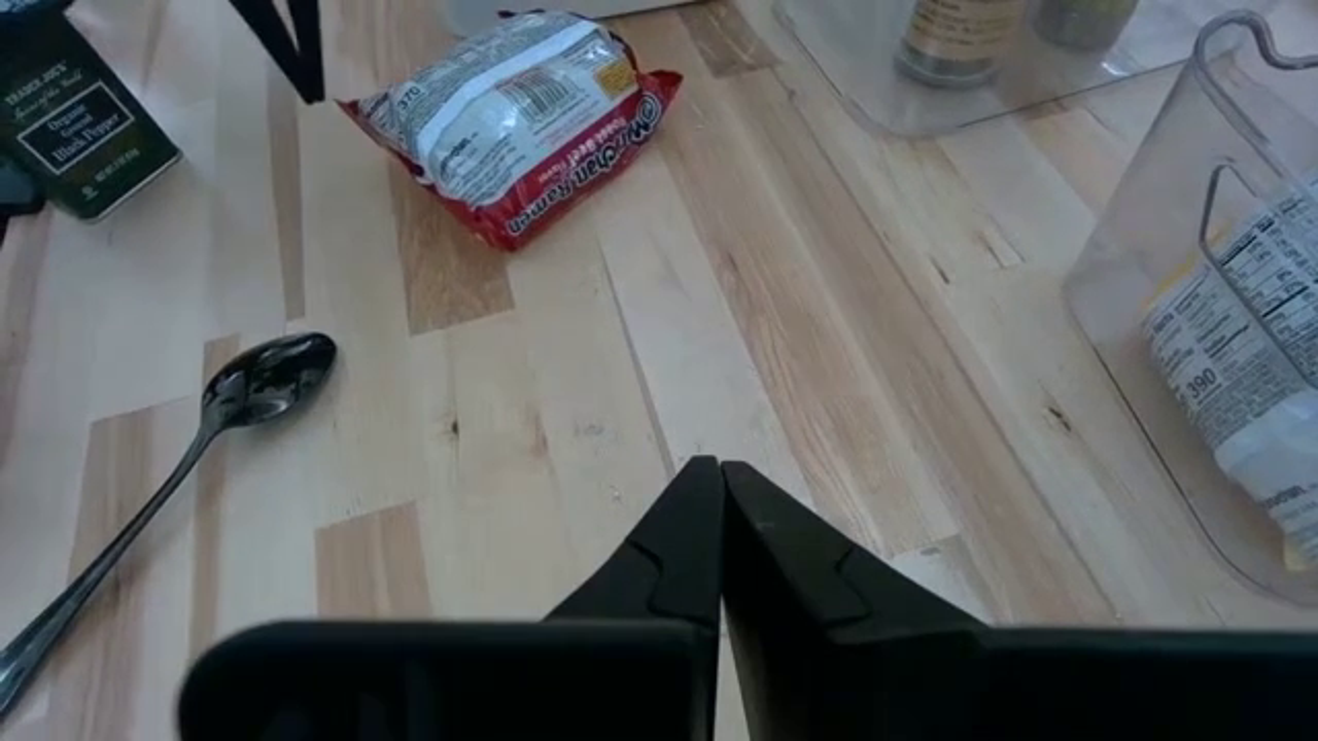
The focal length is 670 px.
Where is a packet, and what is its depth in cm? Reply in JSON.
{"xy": [519, 122], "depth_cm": 29.3}
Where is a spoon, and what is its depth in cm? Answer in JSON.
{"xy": [276, 373], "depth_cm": 26.4}
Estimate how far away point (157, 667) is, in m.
0.22
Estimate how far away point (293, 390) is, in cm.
26.1
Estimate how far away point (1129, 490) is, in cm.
23.9
